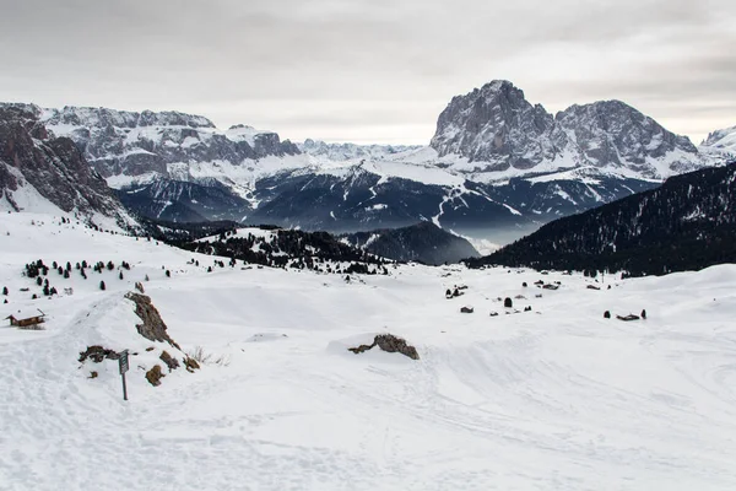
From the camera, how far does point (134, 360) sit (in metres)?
27.1

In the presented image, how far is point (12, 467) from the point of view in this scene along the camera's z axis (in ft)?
57.0

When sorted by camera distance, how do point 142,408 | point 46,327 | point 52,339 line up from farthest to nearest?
point 46,327 → point 52,339 → point 142,408

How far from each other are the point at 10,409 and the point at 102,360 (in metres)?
5.35

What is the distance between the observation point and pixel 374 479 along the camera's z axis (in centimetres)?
1920

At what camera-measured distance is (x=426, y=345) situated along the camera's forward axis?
49438mm

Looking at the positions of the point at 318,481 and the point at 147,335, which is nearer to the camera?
the point at 318,481

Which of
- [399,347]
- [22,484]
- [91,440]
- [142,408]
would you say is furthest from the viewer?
[399,347]

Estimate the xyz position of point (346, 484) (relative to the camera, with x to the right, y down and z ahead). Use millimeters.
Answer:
(-766, 8515, 18609)

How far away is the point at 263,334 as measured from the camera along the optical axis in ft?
176

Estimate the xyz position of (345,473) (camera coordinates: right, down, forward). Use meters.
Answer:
(-0.85, 8.50, 19.47)

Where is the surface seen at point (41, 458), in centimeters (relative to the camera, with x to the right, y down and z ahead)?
(-1135, 739, 1811)

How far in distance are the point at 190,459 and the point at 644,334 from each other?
61.6 meters

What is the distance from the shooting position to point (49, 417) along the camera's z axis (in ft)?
68.7

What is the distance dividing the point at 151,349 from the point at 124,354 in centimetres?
558

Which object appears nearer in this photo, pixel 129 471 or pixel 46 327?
pixel 129 471

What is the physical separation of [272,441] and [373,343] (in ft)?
76.3

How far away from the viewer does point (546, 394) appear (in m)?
38.2

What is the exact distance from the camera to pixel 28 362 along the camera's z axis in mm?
24938

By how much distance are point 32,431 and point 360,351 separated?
26.8 meters

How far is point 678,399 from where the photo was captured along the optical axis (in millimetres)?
38125

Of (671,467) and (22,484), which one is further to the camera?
(671,467)

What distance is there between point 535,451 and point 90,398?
20304 millimetres
